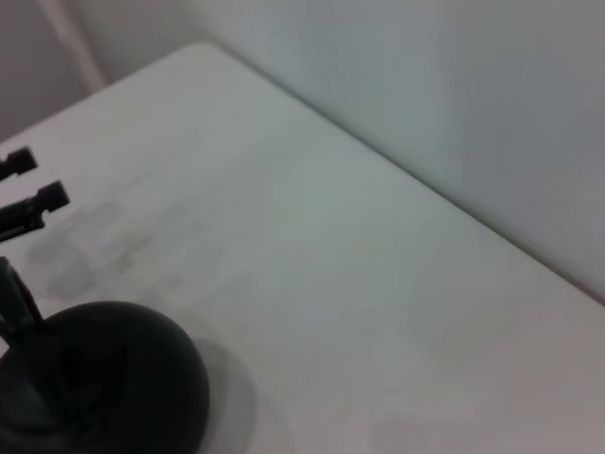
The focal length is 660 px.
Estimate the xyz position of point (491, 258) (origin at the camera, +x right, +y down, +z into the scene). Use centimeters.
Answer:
(13.2, 2.2, 46.2)

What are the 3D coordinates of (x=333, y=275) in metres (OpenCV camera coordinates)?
(0.023, 0.036, 0.486)

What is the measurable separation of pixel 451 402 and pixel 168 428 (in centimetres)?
16.4

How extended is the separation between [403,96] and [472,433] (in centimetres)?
24.5

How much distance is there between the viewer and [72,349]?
368 millimetres

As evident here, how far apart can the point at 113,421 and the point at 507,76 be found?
0.966ft

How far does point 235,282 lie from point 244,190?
10.4 cm

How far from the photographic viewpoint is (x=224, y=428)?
1.378ft

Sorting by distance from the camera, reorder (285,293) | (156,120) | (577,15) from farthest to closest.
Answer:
(156,120), (285,293), (577,15)

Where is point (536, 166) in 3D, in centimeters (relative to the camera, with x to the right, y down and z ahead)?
(14.6, -3.8, 41.3)

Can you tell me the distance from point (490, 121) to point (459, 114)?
2.9 centimetres

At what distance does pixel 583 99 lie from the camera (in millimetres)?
354

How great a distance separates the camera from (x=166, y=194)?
600mm

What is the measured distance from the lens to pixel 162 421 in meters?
0.365

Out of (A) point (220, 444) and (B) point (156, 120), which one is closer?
(A) point (220, 444)

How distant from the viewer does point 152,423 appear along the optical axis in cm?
36.2

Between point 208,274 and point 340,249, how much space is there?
0.106 meters

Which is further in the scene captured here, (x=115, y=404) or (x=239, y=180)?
(x=239, y=180)

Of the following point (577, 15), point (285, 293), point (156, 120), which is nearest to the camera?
point (577, 15)

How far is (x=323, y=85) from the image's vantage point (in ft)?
1.932

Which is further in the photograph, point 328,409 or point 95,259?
point 95,259

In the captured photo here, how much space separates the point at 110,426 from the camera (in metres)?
0.353

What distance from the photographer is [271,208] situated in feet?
1.813
